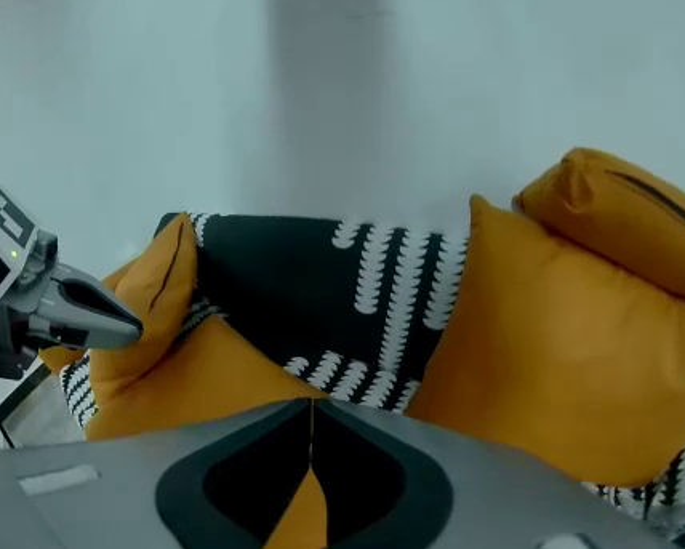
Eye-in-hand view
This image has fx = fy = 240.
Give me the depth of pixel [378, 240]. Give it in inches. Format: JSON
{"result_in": 17.4}
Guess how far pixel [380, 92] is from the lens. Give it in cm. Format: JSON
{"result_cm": 34.4}
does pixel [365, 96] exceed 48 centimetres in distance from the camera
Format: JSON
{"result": false}
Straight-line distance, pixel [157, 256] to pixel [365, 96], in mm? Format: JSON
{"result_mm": 569}
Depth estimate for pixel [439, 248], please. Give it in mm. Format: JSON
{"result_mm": 403}
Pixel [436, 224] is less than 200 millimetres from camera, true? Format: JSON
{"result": false}
